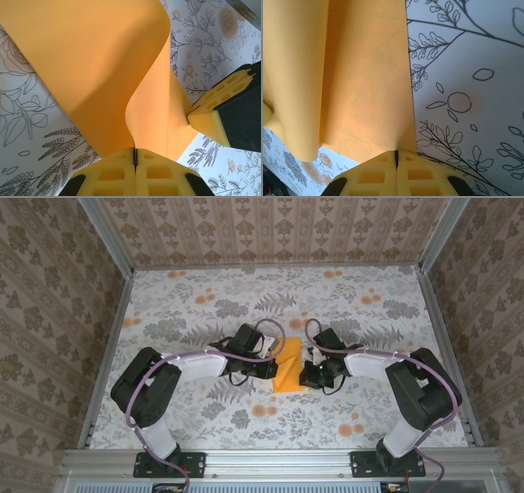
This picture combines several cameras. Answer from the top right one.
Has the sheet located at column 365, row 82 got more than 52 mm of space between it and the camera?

yes

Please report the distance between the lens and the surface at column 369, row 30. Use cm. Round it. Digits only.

7

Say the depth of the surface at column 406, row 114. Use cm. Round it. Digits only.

8

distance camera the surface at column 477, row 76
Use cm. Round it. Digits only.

6

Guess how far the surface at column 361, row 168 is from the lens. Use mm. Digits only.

71

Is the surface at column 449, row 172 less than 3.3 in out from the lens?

yes

